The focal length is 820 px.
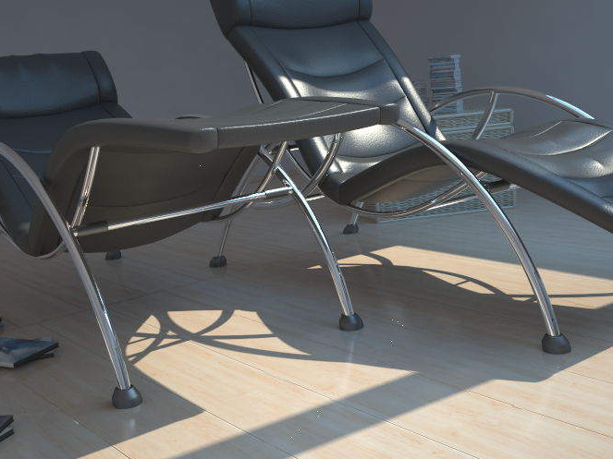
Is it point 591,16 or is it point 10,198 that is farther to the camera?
point 591,16

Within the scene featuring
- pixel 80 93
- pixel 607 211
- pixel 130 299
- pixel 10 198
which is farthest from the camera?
pixel 80 93

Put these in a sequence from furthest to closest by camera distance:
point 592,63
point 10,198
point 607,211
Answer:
point 592,63 > point 10,198 > point 607,211

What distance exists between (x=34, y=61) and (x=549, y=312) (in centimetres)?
230

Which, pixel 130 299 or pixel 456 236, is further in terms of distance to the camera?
pixel 456 236

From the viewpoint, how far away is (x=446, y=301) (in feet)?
8.93

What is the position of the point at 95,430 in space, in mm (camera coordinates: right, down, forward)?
(-501, 479, 1937)

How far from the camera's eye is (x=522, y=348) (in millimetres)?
2228

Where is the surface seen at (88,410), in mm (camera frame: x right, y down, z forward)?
(-552, 459, 2065)

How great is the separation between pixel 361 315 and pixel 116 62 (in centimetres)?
342

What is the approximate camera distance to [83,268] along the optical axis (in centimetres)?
214

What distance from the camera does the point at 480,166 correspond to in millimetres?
2338

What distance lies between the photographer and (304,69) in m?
3.21

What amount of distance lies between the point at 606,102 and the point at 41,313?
10.1 ft

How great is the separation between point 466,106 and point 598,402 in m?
3.09

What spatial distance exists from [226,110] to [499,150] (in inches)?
153

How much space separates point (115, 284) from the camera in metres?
3.36

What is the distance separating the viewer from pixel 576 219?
3840 millimetres

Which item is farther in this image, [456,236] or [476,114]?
[476,114]

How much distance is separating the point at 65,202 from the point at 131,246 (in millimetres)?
410

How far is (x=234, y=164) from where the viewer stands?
2.72 meters

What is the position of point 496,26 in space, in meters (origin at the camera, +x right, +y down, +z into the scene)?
(1.12, -1.20, 4.86)

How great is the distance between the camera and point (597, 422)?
1750 millimetres
